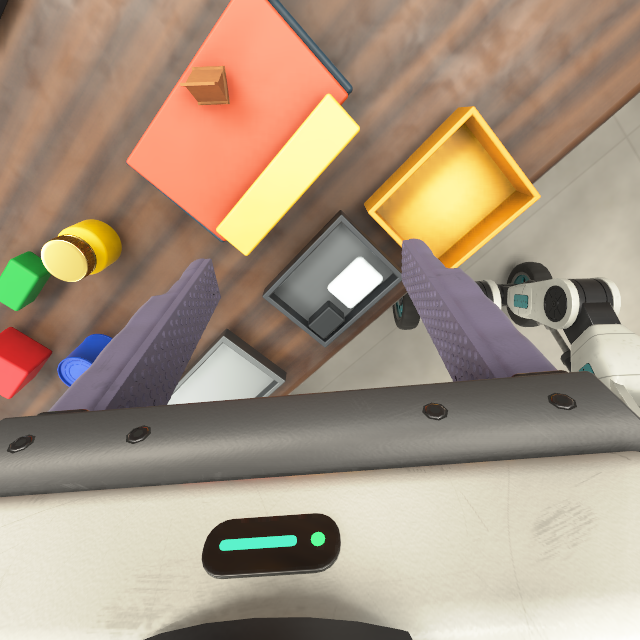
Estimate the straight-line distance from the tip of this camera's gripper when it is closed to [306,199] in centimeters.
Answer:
25.3

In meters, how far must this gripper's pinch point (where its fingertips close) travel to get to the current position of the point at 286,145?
0.177

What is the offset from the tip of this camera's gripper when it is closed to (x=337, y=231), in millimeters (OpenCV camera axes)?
(27, -77, 236)

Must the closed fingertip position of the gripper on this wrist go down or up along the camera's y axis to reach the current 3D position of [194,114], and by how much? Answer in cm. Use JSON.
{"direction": "up", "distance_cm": 15.5}

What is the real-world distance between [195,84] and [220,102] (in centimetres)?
4.7

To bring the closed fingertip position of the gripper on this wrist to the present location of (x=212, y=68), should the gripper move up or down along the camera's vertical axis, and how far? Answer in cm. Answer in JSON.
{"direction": "up", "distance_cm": 18.3}

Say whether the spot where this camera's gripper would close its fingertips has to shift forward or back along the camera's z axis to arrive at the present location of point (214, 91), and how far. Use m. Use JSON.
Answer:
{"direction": "forward", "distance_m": 0.098}

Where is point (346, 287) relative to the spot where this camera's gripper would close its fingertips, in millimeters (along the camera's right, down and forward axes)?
(39, -13, 257)

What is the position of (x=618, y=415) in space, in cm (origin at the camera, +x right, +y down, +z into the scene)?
(5.4, 1.7, 6.7)

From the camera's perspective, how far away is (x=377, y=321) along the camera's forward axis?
1375 millimetres

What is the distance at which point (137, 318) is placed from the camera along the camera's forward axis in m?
0.144

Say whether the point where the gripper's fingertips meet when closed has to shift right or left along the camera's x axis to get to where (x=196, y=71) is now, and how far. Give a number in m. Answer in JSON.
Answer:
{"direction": "left", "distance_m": 0.096}

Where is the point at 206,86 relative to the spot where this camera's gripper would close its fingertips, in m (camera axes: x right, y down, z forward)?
(-0.083, -0.156, 0.088)

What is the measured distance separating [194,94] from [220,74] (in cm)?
2.7

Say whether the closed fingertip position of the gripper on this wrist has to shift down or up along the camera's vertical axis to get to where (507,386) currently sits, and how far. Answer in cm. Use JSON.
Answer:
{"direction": "down", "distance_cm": 4.1}

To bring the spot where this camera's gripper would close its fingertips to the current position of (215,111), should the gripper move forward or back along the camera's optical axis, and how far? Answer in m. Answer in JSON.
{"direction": "forward", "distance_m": 0.126}

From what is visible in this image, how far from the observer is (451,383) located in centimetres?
7.9

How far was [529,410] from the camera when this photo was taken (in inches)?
2.76

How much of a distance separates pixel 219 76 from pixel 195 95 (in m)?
0.026

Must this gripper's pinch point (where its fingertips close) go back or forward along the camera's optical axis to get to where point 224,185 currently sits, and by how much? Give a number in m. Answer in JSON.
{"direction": "forward", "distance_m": 0.158}
